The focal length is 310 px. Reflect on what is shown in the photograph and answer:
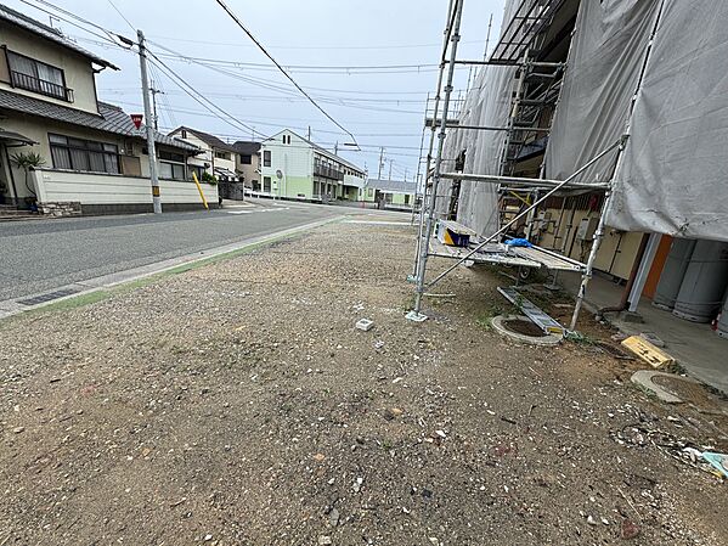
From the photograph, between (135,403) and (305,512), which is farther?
(135,403)

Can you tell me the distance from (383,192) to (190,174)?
102ft

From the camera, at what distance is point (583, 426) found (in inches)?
77.6

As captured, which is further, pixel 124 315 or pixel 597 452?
pixel 124 315

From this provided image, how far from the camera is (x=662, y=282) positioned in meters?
4.34

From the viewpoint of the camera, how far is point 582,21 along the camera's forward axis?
381 centimetres

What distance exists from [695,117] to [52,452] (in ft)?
14.6

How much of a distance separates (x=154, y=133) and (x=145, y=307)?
573 inches

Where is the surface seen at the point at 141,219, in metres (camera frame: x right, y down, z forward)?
(-7.82, -1.89, 10.83)

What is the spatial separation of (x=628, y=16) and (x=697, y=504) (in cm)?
394

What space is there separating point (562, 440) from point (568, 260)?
2.51m

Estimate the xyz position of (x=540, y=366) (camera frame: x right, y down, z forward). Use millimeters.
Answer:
(1517, 803, 2665)

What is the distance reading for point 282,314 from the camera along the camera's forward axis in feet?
11.5

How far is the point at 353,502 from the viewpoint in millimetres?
1393

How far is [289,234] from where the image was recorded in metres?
10.1

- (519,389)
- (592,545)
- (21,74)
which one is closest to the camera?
(592,545)

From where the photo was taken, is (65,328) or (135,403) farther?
(65,328)

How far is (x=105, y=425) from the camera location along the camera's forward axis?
1.75m

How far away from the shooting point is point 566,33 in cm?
545

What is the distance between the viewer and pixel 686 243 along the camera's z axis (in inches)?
158

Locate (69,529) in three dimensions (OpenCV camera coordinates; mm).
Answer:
(-1149, 1000, 1204)

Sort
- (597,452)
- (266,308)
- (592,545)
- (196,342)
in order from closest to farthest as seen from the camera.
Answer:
1. (592,545)
2. (597,452)
3. (196,342)
4. (266,308)

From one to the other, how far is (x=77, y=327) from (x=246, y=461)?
2521 mm
